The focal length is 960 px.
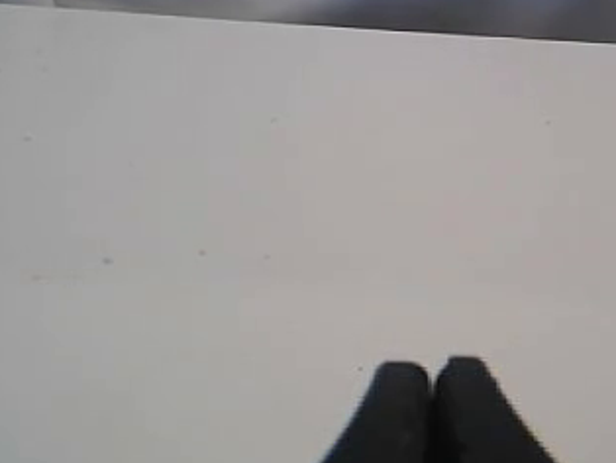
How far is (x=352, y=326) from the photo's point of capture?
41.8cm

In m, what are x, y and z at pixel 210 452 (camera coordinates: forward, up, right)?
(0.364, -0.081, -0.035)

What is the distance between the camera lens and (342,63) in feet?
2.100

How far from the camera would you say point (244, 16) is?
904 millimetres

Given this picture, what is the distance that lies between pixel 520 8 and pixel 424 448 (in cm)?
83.1

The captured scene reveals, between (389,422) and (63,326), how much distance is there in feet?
1.138

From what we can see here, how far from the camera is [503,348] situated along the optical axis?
403 millimetres

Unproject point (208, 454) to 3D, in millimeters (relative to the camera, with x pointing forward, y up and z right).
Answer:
(363, -81, -35)

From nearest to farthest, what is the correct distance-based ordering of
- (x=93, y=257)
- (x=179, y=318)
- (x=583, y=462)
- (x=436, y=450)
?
(x=436, y=450) → (x=583, y=462) → (x=179, y=318) → (x=93, y=257)

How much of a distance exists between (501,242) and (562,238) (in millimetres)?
31

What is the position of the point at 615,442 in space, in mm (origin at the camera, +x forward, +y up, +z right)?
(358, -80, 116)

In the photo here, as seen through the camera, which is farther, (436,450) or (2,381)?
(2,381)

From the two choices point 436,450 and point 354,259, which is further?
point 354,259

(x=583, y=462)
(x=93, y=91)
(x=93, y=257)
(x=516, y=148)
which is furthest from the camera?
(x=93, y=91)

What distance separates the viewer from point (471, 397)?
0.104 meters

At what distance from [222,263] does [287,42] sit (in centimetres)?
25.9

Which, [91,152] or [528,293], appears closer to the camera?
[528,293]

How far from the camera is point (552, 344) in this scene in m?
0.404

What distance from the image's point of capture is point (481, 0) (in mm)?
870

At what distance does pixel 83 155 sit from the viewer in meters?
0.547

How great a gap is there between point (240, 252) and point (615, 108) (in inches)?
10.44

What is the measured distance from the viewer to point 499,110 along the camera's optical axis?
1.908 ft

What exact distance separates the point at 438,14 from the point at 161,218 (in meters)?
0.476
